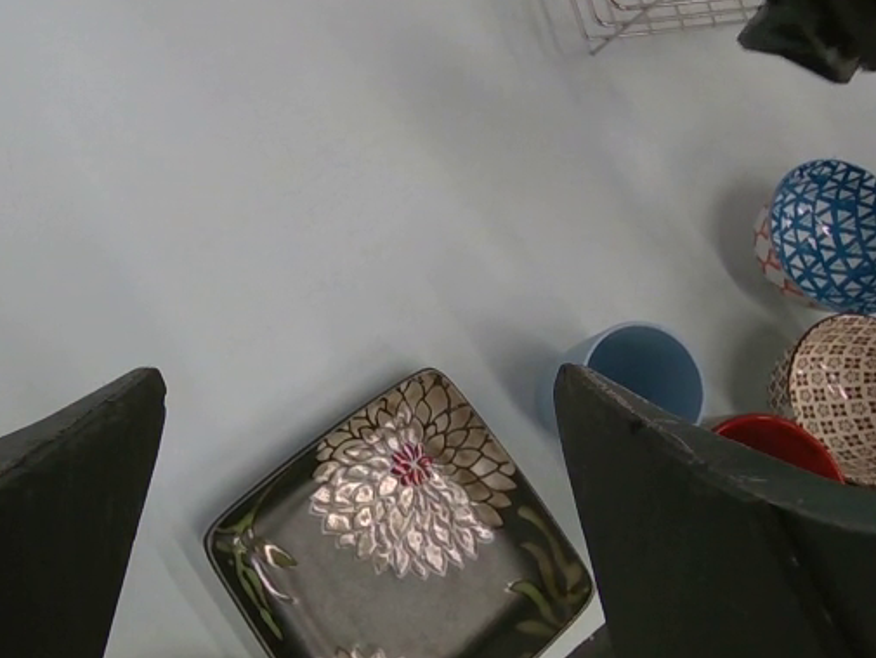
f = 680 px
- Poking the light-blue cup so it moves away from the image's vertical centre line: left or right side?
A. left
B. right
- A
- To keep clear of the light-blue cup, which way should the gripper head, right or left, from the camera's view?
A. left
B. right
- A
